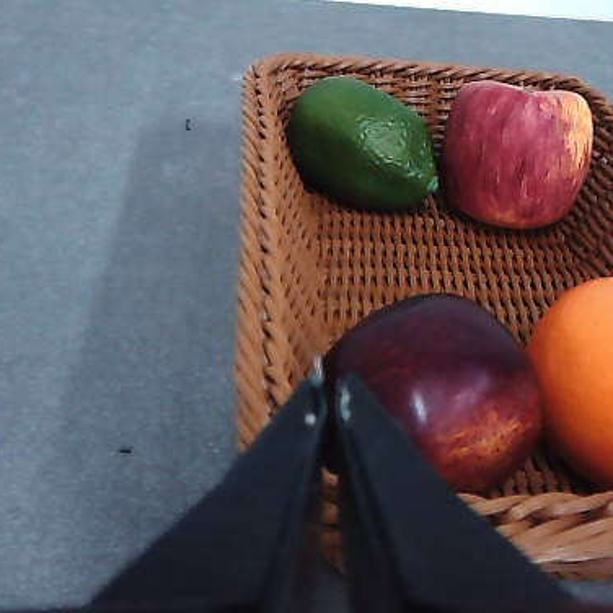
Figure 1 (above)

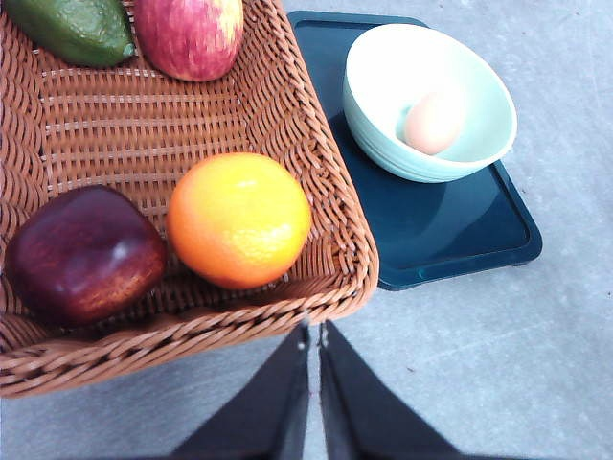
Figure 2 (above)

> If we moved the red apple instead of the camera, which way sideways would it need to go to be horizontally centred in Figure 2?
right
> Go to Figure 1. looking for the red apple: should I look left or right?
right
